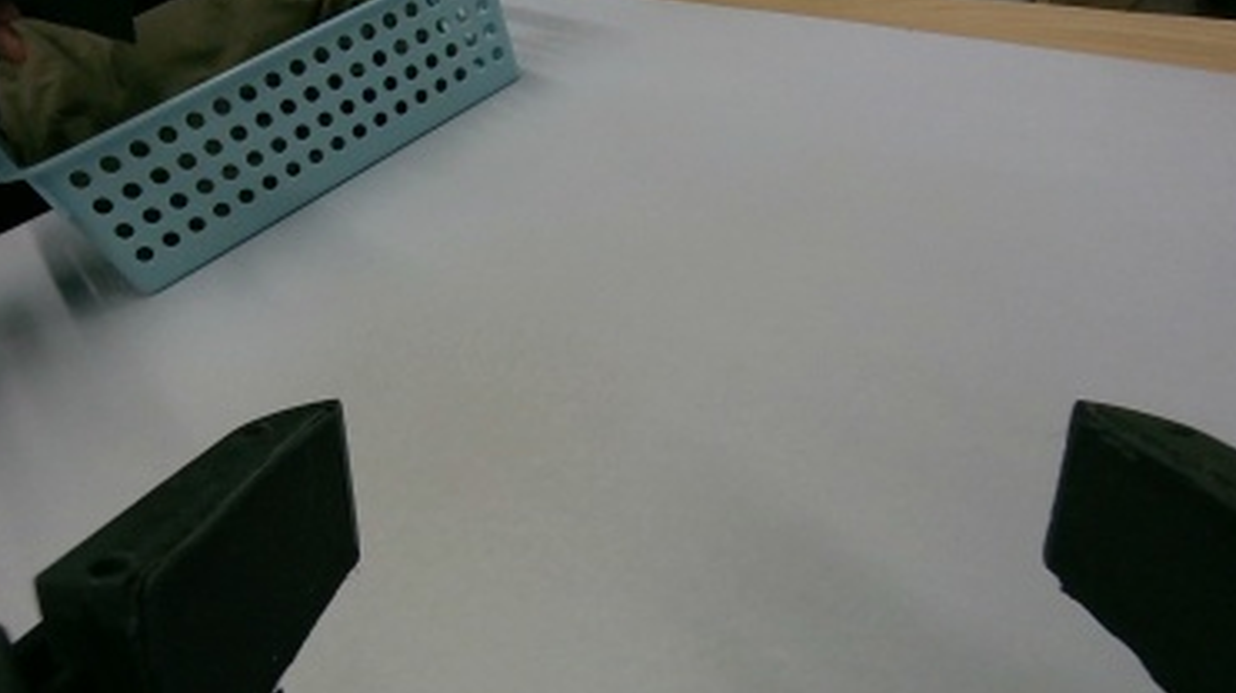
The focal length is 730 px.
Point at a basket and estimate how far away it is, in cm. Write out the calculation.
Pixel: (291, 128)
Edges: (60, 216), (513, 50)
Size in pixels = √((513 - 60)² + (216 - 50)²) = 482 px
Physical size ≈ 27.1 cm
Depth = focal length × physical size / size in pixels = 730 × 27.1 / 482 = 41.0 cm
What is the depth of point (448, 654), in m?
0.203
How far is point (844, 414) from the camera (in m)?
0.230
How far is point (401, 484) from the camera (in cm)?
25.3
